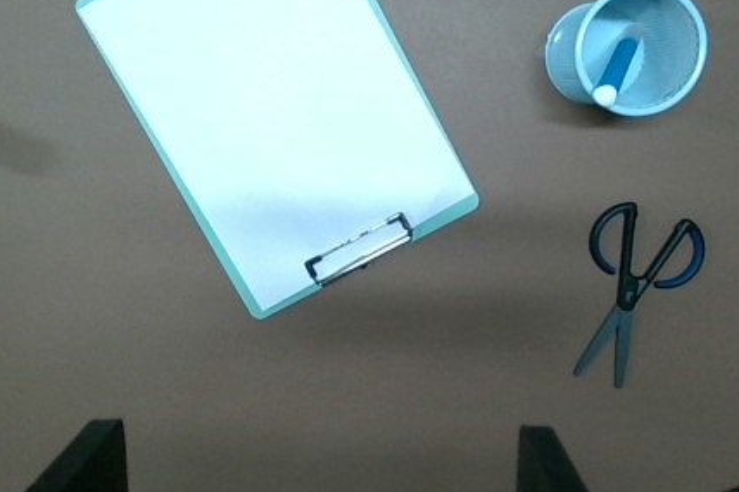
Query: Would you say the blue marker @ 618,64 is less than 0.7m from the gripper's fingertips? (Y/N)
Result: Y
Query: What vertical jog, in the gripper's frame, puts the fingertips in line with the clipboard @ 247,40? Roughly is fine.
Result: 14cm up
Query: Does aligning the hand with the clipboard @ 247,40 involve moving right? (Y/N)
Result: N
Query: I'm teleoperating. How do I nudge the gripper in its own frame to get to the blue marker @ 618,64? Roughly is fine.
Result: 19cm right, 12cm up, 32cm forward
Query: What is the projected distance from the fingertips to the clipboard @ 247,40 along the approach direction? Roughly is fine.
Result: about 41cm
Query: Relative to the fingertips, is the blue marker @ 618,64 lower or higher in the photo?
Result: higher
